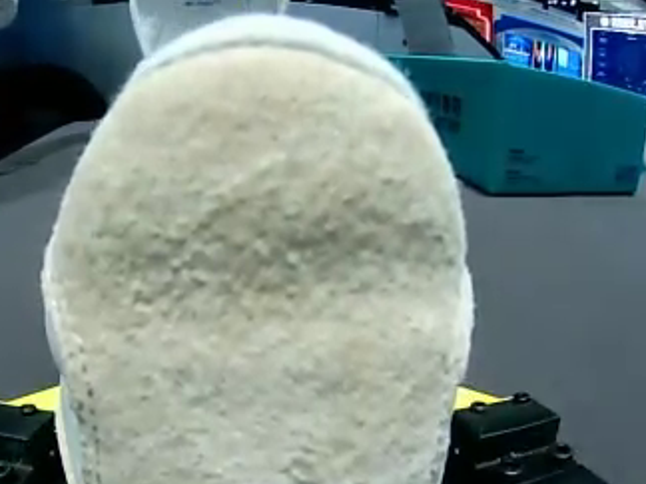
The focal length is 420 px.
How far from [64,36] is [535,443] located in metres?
2.818

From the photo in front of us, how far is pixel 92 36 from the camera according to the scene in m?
2.060

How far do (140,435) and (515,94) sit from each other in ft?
1.443

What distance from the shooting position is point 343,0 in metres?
2.406

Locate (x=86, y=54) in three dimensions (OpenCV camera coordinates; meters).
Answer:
(-1.396, -1.148, 2.090)

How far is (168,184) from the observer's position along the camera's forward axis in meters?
0.052

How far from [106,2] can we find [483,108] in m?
2.526

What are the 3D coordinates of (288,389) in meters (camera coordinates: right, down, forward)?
(-0.004, 0.020, 0.055)

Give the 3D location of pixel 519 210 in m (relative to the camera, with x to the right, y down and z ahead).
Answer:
(0.198, -0.030, 0.392)

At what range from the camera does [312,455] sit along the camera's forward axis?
5.5 cm

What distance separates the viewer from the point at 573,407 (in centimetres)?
15.3

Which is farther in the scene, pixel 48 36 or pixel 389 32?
pixel 389 32

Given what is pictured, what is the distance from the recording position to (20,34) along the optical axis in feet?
6.227

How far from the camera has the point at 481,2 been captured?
17.493 ft

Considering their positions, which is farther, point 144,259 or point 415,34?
point 415,34

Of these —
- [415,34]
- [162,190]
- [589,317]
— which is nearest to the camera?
[162,190]

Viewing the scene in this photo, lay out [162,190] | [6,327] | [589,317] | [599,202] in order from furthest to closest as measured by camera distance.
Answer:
[599,202] → [589,317] → [6,327] → [162,190]

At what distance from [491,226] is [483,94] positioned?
161 millimetres

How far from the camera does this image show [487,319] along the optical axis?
216mm

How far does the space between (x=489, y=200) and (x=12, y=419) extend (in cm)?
43.0

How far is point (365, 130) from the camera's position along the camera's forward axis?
0.056 metres

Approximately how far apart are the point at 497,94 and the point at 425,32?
1.683ft
